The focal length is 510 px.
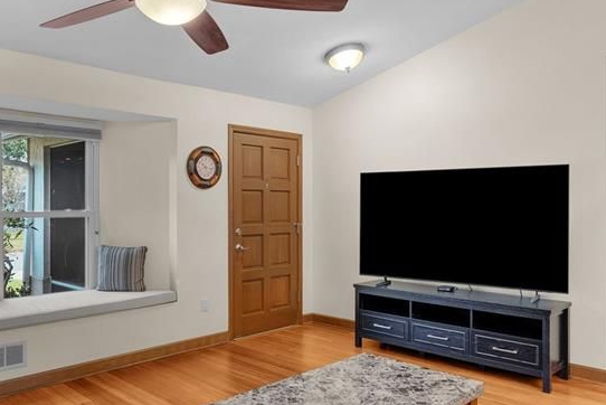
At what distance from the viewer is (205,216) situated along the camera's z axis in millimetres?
4595

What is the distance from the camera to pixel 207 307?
4.60 m

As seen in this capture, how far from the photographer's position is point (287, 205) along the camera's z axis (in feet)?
17.7

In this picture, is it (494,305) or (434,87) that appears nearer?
(494,305)

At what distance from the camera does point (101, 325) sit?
3823mm

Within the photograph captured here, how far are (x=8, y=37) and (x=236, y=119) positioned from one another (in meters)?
2.14

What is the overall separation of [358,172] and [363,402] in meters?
3.35

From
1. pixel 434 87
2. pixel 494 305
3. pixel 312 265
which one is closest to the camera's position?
pixel 494 305

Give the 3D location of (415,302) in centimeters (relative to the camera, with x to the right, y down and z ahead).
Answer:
(93, 86, 438)

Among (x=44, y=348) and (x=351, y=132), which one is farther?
(x=351, y=132)

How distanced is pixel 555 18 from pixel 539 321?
2.23m

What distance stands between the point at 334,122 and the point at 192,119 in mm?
1587

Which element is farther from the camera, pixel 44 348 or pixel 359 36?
pixel 359 36

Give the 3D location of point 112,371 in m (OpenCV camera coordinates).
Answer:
(-1.51, 1.34, 3.82)

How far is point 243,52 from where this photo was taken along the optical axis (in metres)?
4.04

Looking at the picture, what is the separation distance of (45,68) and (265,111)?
7.21 ft

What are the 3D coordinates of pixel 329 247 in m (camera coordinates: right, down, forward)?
(0.26, 0.49, 5.46)

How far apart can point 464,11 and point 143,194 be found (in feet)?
9.94

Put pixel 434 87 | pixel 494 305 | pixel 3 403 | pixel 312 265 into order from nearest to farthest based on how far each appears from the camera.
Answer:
pixel 3 403 < pixel 494 305 < pixel 434 87 < pixel 312 265

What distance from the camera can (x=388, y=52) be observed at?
4622mm

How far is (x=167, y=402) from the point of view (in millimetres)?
3250

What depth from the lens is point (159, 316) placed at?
4.22 metres

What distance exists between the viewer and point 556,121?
4.06m
